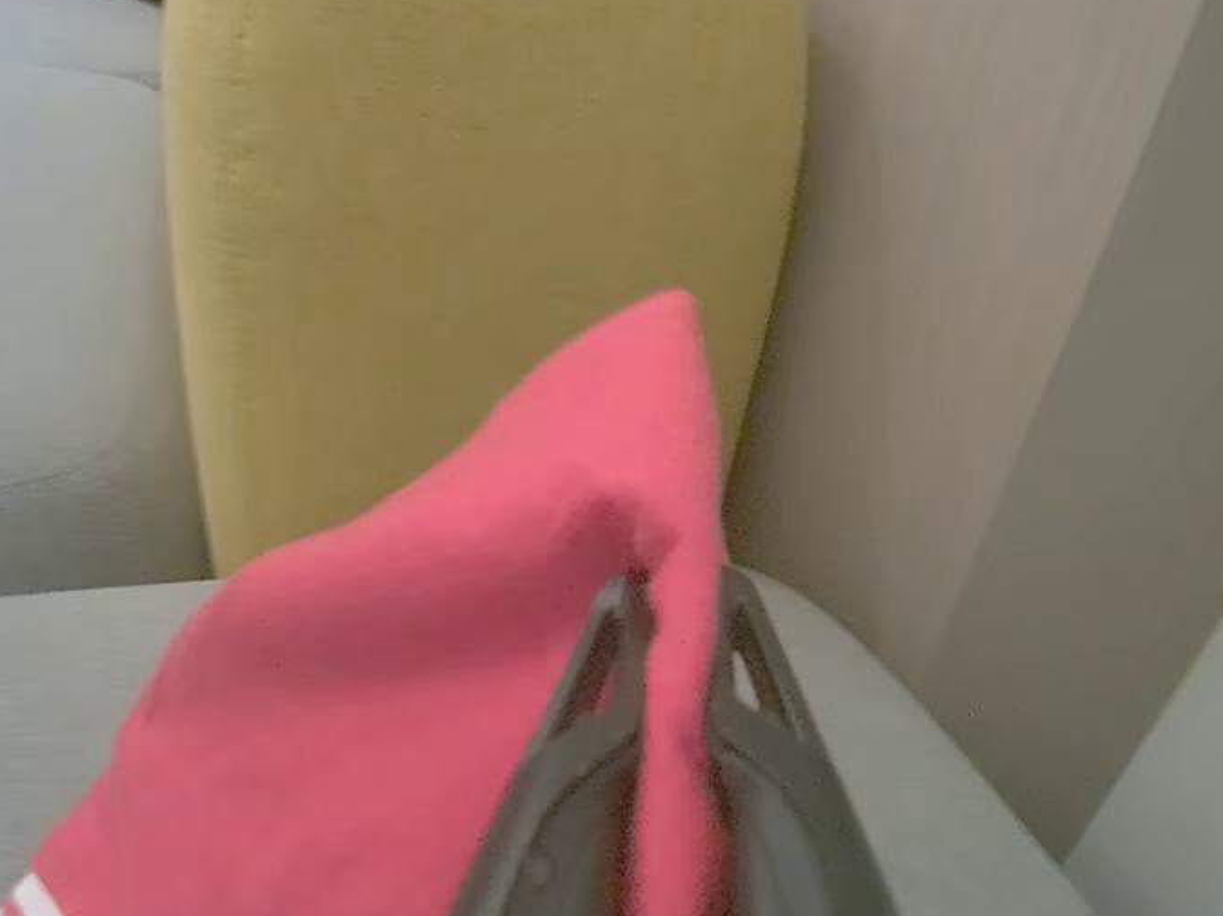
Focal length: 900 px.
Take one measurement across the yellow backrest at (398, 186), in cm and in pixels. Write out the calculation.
Actual size ≈ 29.5 cm
Edge pixels: (169, 186), (793, 186)
Size in pixels = 793 − 169 = 624 px
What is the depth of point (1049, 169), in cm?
35.4
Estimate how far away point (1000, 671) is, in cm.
45.7
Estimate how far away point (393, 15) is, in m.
0.357
